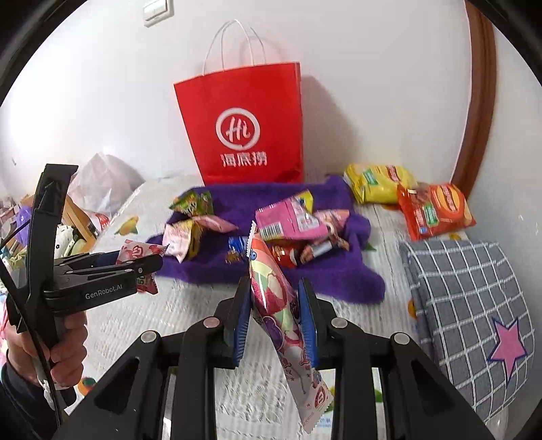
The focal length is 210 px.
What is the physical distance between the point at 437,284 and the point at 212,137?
45.7 centimetres

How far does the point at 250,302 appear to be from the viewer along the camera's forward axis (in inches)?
4.10

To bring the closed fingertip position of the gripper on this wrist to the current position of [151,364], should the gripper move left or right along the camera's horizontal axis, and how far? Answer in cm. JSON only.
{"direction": "left", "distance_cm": 4.1}

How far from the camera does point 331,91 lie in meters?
0.371

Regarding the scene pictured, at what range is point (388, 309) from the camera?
0.244m

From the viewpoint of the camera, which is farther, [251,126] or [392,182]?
[392,182]

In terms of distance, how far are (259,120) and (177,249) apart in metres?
0.257

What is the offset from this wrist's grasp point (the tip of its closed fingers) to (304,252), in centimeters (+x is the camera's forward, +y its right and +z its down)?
(16.7, 4.0, -0.5)

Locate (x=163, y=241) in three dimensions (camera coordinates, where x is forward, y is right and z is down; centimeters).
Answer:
(32.5, -19.4, 2.0)

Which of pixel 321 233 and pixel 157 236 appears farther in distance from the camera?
pixel 157 236

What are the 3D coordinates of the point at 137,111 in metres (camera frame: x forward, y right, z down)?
(0.430, -0.395, -0.341)

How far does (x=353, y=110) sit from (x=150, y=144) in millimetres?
559

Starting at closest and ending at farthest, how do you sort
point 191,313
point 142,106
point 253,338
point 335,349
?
point 335,349 < point 253,338 < point 191,313 < point 142,106

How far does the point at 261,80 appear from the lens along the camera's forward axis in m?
0.275

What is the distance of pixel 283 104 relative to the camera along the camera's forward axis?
305 mm

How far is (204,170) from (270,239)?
25.2cm

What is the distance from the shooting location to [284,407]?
0.556ft

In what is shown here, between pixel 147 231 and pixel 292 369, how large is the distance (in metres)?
0.427

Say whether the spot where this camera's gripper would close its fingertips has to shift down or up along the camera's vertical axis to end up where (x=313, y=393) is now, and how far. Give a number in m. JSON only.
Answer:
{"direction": "down", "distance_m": 0.063}

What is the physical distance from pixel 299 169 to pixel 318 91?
19.0 cm

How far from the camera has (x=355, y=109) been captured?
1.282 ft

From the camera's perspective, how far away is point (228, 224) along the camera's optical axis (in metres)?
0.359

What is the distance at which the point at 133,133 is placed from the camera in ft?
1.576

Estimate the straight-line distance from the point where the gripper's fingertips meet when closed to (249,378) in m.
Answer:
0.157

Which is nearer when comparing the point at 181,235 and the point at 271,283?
the point at 271,283

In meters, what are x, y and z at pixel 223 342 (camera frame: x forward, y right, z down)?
(0.068, -0.019, 0.042)

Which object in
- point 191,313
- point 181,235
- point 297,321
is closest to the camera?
point 297,321
